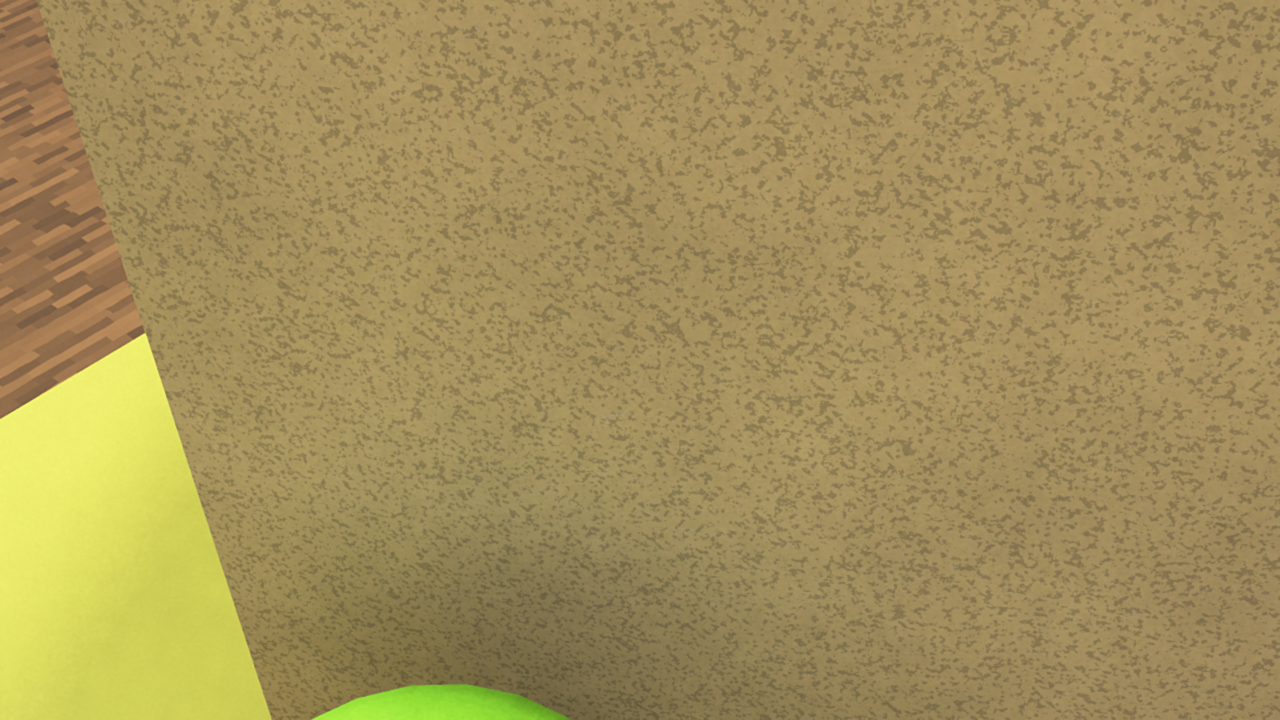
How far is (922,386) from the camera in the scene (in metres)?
0.20

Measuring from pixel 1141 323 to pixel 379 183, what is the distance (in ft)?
0.32

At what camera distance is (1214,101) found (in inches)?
6.43

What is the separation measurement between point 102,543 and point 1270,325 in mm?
255

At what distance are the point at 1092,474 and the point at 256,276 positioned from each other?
0.12m

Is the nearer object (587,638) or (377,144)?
(377,144)

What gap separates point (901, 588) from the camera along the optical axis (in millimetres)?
225

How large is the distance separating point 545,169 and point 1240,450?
0.10m

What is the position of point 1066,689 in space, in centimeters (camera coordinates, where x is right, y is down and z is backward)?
(6.5, 5.0, -23.1)

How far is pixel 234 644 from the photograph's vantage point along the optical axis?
317mm

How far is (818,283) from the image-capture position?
0.630 ft

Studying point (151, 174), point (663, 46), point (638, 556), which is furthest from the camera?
point (638, 556)

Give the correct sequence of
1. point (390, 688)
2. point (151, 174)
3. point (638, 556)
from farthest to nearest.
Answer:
point (390, 688) > point (638, 556) > point (151, 174)

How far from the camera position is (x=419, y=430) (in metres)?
0.23

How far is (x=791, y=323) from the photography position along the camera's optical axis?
0.20 metres

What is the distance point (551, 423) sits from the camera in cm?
22.0

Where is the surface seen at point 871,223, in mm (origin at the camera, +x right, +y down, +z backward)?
(28, -16, -184)

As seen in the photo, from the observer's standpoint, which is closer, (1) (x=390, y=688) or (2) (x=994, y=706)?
(2) (x=994, y=706)

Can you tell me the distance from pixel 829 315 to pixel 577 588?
0.239 ft

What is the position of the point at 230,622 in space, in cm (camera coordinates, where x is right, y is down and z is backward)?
(-8.6, 5.5, -32.1)

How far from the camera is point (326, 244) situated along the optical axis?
208 mm

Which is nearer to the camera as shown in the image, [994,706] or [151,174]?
[151,174]

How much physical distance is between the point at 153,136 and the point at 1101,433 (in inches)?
5.12
